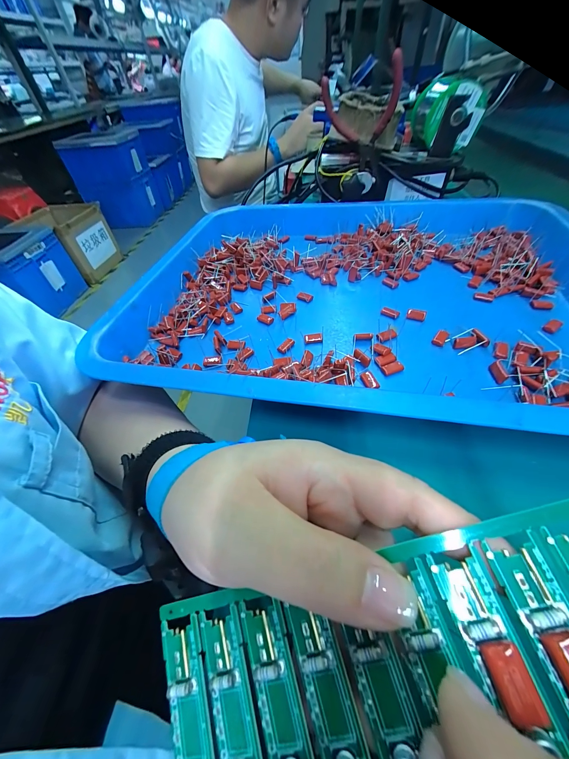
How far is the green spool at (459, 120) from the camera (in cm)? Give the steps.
Edges: (449, 75), (449, 156)
Actual span ≈ 11.1 cm
Span in pixels = 156 − 75 = 81 px
Focal length ≈ 280 px
Distance = focal length × actual span / span in pixels = 280 × 11.1 / 81 = 38.4 cm
